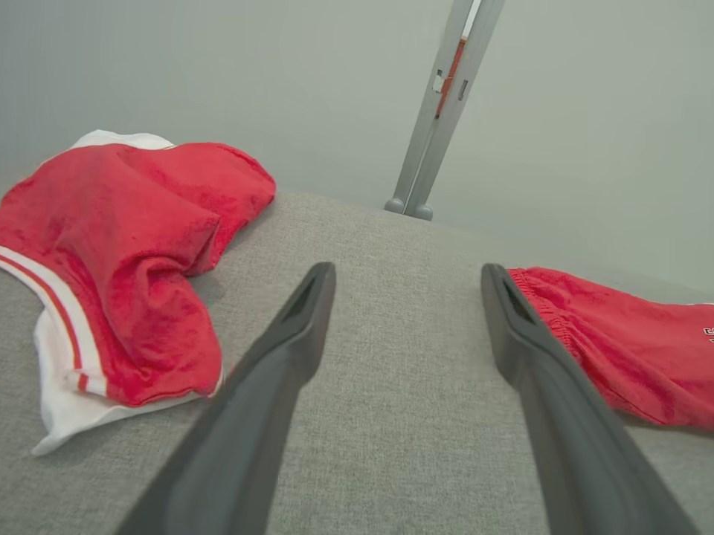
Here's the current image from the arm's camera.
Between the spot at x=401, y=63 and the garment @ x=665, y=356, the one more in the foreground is the garment @ x=665, y=356.
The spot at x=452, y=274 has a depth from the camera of 0.36 meters.
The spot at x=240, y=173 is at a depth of 0.36 meters.
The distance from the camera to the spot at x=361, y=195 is 0.78 meters.
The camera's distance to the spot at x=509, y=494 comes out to 0.20 meters.
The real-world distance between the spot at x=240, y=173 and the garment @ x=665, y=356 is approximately 0.41 meters.
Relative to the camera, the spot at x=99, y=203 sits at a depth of 0.23 meters.
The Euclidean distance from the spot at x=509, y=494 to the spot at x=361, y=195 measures 0.65 meters.
